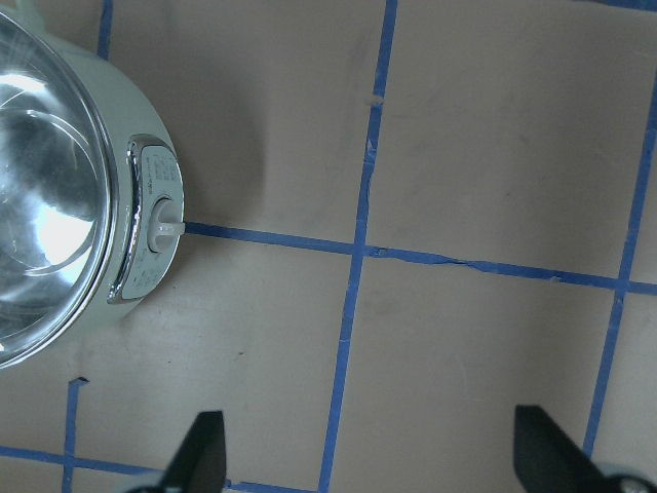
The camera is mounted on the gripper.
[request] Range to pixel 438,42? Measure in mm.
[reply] 402
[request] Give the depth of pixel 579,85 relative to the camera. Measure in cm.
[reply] 40.3
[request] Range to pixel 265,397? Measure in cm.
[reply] 43.8
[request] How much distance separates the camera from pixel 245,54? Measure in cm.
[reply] 40.6
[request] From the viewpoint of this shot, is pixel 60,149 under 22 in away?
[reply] Yes
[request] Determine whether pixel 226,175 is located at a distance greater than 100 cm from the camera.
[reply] No
